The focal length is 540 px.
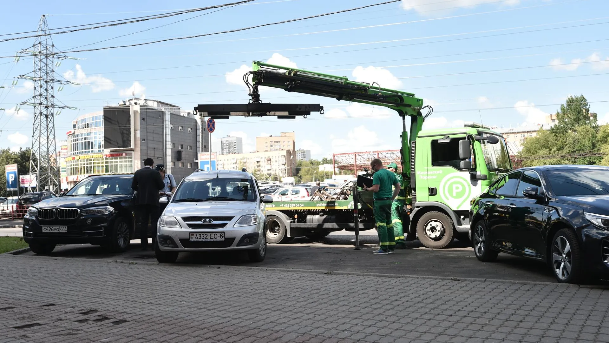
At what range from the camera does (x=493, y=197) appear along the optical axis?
893 centimetres

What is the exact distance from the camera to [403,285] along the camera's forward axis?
696 cm

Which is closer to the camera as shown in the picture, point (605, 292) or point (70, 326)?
point (70, 326)

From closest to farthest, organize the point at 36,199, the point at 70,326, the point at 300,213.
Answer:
the point at 70,326 < the point at 300,213 < the point at 36,199

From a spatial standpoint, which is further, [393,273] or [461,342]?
[393,273]

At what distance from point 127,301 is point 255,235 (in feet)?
10.6

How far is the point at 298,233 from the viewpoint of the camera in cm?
1348

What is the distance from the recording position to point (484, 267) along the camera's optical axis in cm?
869

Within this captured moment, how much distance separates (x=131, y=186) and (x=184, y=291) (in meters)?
5.87

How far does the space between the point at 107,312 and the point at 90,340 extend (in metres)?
1.11

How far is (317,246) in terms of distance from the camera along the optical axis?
505 inches

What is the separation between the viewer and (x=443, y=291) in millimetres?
6449

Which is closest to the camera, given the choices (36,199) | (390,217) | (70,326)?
(70,326)

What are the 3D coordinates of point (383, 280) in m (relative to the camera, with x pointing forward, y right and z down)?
(7.38, 1.08, 1.48)

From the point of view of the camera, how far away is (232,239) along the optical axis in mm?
8977

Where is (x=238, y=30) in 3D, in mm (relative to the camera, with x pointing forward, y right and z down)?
(18188, -2203, -4718)

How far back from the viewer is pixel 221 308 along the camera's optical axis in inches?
227

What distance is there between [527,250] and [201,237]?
4989mm

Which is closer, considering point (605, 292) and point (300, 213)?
point (605, 292)

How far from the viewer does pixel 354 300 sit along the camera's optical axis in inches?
237

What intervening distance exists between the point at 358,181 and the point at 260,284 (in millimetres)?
5040

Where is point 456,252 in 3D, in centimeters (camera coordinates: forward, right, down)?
(1090, 306, 163)

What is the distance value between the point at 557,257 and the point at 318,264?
394cm
